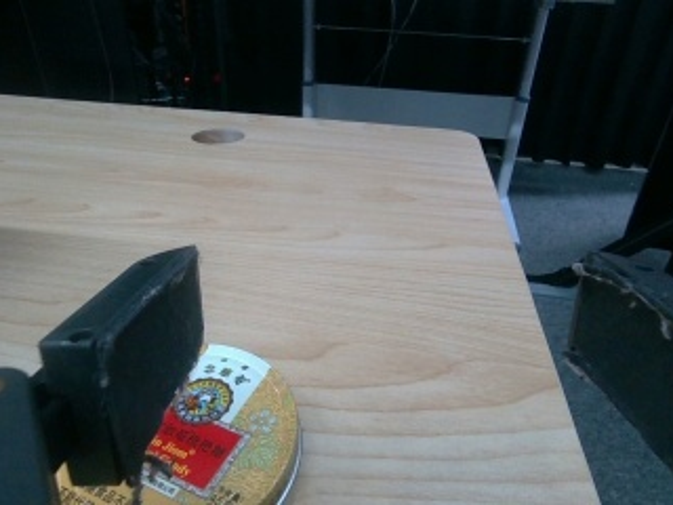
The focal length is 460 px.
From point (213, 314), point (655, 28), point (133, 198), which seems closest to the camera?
point (213, 314)

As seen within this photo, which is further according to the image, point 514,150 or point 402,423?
point 514,150

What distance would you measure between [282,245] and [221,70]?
5.280ft

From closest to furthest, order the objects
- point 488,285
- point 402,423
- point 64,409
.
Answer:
point 64,409, point 402,423, point 488,285

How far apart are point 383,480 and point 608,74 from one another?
1863mm

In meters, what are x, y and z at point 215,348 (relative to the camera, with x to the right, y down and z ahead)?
(-0.043, 0.034, 0.162)

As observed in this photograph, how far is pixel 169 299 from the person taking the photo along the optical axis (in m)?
0.08

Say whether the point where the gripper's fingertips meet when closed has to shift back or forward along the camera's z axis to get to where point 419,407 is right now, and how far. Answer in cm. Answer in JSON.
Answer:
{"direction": "forward", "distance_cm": 6.0}

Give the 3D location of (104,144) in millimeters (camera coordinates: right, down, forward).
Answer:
(-205, -96, 404)

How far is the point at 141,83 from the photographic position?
63.96 inches

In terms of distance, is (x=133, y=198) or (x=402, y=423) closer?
(x=402, y=423)

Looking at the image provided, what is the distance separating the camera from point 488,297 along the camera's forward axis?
233 millimetres

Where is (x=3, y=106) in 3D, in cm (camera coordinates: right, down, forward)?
(-36.1, -15.9, 49.4)

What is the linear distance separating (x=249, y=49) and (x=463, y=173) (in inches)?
60.03

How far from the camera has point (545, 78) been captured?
5.335ft

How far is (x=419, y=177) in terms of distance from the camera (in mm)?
366

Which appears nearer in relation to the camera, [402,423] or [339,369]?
[402,423]

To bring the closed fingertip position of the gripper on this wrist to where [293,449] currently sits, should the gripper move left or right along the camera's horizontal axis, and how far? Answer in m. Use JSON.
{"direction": "left", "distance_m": 0.022}

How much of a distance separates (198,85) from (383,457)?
178.6 cm

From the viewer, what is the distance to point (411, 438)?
0.16 meters

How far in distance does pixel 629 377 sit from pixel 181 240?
23.9cm

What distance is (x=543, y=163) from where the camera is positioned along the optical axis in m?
1.86

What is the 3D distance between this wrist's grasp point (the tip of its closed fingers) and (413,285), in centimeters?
13.2

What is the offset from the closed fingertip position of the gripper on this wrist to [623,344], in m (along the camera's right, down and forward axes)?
(0.040, 0.009, -0.034)

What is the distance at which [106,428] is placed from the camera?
0.06 m

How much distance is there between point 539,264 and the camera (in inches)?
47.72

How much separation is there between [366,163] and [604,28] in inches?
63.00
